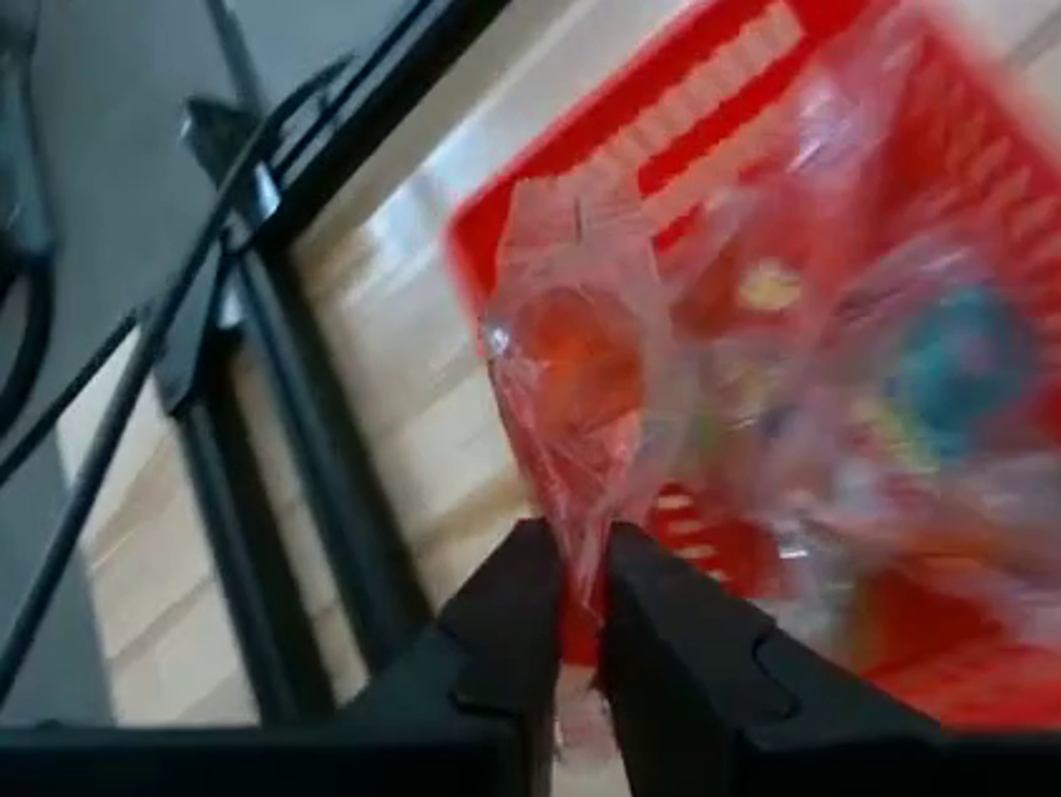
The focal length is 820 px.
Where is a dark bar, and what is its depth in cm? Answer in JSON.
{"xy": [282, 659], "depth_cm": 28.1}
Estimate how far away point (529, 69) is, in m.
0.275
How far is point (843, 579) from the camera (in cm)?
16.3
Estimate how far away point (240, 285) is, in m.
0.320
